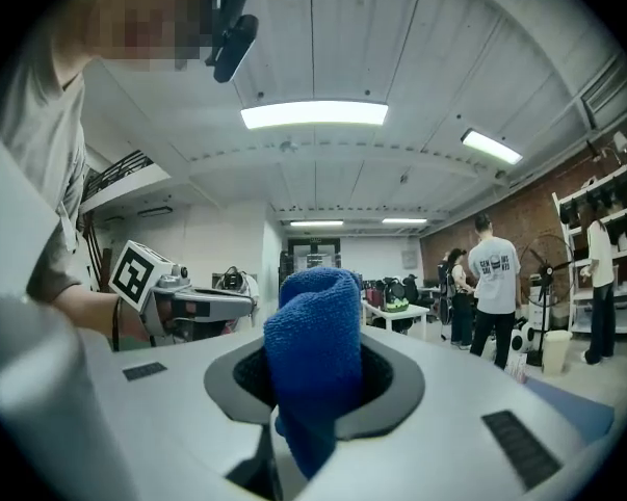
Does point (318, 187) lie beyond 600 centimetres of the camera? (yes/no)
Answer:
no
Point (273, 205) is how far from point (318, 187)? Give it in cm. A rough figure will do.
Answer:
about 123 centimetres
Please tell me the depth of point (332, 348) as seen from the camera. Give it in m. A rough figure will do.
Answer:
about 0.07 metres
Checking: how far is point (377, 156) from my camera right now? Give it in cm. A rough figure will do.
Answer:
about 179 centimetres
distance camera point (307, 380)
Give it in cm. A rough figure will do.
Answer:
about 7 centimetres
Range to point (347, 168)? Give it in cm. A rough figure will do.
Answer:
about 233 centimetres
